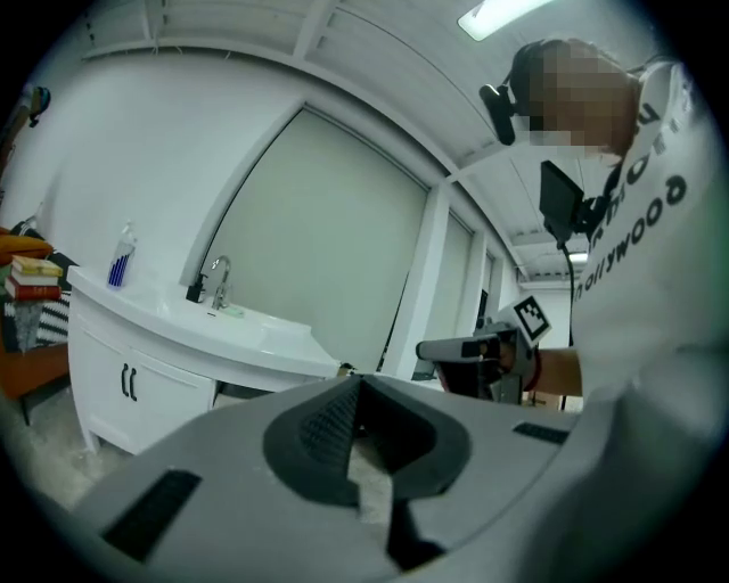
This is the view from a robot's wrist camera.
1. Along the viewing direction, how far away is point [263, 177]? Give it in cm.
Relative to the camera, point [263, 177] sits at a depth of 96.5 cm.
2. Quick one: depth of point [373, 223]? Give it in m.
Along the camera's viewing axis, point [373, 223] is 1.421 m out.
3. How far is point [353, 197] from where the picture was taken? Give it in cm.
In this image, the depth of point [353, 197] is roughly 131.8 cm.
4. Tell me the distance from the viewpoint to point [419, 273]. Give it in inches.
The distance between the lens and point [419, 273] is 60.1 in.
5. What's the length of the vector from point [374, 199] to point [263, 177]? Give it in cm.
The Euclidean distance from point [374, 199] to point [263, 177] measures 91.0 cm.
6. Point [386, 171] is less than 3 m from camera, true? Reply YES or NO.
YES
